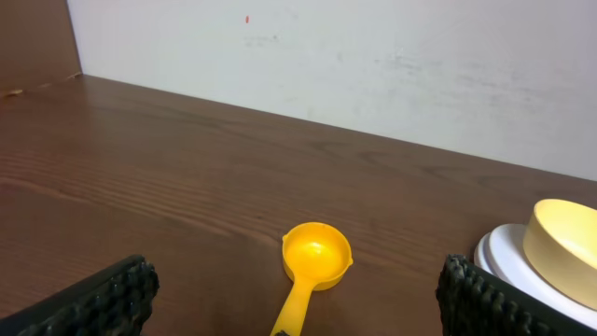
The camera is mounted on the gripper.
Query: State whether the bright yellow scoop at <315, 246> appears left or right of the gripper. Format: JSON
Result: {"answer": "right"}
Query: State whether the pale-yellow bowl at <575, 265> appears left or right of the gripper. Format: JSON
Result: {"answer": "right"}
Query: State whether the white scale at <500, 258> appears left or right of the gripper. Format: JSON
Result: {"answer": "right"}
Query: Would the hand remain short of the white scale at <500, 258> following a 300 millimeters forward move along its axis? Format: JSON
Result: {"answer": false}
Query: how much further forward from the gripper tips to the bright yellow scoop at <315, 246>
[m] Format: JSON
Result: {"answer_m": 0.172}
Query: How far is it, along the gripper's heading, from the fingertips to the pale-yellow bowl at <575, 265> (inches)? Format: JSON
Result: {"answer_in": 4.7}
